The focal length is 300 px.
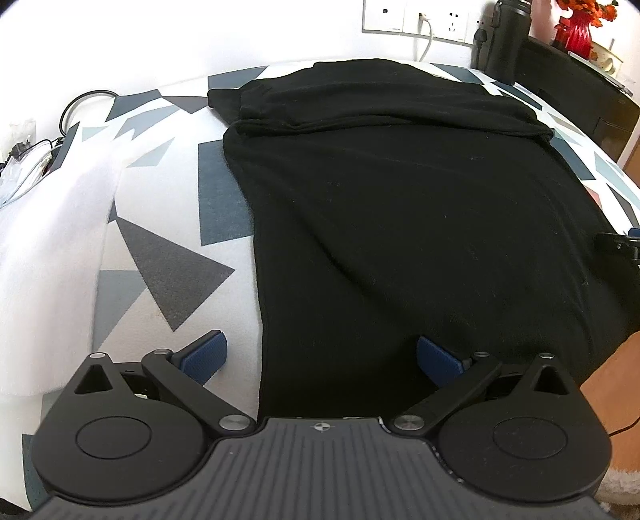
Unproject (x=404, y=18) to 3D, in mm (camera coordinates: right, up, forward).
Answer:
(162, 478, 421)

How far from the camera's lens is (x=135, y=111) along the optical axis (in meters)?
0.348

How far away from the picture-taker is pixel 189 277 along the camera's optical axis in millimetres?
173

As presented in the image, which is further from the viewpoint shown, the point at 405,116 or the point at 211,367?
the point at 405,116

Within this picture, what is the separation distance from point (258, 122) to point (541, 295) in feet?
0.908

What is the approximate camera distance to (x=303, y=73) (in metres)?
0.376

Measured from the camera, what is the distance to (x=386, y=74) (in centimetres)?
38.0

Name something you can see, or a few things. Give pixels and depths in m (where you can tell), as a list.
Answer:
- white cloth (52, 248)
- black garment (400, 208): 0.208 m
- thick band (380, 107)

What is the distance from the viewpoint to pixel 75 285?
16.4cm

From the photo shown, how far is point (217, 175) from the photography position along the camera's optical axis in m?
0.235

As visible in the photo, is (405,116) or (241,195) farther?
(405,116)

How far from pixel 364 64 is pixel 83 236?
1.498 ft

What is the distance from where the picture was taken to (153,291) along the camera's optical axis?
16.5 centimetres

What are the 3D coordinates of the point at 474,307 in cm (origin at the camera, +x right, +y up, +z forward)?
(9.1, -2.7, 16.1)

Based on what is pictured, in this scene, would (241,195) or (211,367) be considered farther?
(241,195)

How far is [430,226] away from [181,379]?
180 mm

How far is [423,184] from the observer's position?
227 mm

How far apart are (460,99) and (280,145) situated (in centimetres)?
28.0
